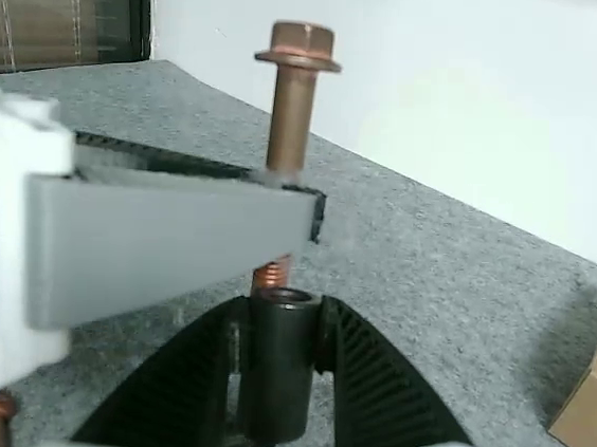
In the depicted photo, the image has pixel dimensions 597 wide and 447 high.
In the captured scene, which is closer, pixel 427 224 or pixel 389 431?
pixel 389 431

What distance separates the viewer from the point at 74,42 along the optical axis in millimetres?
686

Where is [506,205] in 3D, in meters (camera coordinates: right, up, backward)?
(0.203, 0.018, -0.463)

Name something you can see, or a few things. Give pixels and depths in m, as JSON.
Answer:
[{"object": "dark sleeve", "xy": [277, 368], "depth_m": 0.119}]

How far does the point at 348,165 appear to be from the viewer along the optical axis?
1.698 ft

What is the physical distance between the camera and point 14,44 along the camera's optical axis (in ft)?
2.101

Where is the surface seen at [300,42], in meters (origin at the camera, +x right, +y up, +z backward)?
(0.000, 0.042, -0.111)

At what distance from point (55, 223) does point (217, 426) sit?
47mm

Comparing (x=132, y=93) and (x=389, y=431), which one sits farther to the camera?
(x=132, y=93)

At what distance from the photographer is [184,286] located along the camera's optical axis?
89mm

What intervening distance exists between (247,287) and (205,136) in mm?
251

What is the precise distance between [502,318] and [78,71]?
580 mm

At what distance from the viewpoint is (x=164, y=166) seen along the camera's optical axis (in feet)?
0.431

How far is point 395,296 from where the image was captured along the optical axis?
33.8 centimetres

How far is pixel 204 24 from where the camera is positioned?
0.650 m

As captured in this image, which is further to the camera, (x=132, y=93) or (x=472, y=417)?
(x=132, y=93)

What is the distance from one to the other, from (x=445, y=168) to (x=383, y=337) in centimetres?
41.4

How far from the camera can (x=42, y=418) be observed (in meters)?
0.221
